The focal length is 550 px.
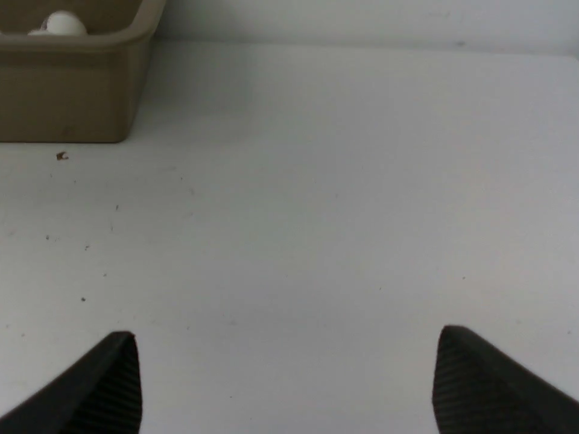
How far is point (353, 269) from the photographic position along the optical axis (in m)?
0.328

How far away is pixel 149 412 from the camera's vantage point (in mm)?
249

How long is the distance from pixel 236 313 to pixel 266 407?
58 millimetres

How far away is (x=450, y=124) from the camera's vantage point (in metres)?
0.461

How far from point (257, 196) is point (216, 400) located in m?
0.155

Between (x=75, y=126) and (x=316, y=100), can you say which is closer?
(x=75, y=126)

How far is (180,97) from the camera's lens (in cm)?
46.6

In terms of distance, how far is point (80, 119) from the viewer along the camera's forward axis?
383 millimetres

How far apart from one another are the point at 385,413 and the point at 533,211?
0.646ft

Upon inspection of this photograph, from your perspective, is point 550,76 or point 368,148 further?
point 550,76

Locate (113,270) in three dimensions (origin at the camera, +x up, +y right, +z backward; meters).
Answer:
(-0.031, -0.102, -0.313)

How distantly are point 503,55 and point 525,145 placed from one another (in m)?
0.168

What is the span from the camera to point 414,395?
0.877 feet

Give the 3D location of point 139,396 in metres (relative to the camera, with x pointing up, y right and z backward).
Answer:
(-0.038, -0.032, -0.115)

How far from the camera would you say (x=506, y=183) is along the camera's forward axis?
404 mm

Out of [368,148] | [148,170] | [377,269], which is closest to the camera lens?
[377,269]

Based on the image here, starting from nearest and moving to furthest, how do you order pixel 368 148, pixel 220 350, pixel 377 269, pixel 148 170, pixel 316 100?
pixel 220 350, pixel 377 269, pixel 148 170, pixel 368 148, pixel 316 100

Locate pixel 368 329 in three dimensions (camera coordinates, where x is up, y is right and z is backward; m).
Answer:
(-0.061, 0.042, -0.295)

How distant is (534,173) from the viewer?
416 mm

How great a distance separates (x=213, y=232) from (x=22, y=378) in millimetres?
134

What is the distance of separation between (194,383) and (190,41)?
390 millimetres

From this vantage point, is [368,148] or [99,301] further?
[368,148]

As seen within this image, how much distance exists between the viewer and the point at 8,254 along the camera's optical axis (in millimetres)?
316
